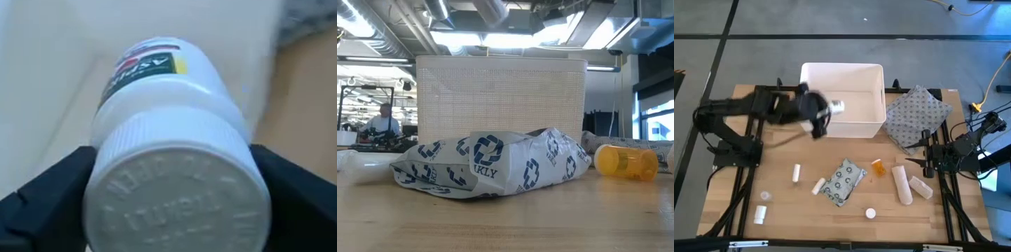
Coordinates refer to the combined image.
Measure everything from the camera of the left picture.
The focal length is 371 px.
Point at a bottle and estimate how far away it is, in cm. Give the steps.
Pixel: (169, 160)
Edges: (94, 166), (256, 166)
Span in pixels = 256 - 94 = 162 px
Physical span ~ 3.5 cm
Distance = focal length * physical span / span in pixels = 371 * 3.5 / 162 = 8.0 cm
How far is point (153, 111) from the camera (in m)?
0.092
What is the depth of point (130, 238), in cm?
8.1
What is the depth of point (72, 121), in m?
0.543
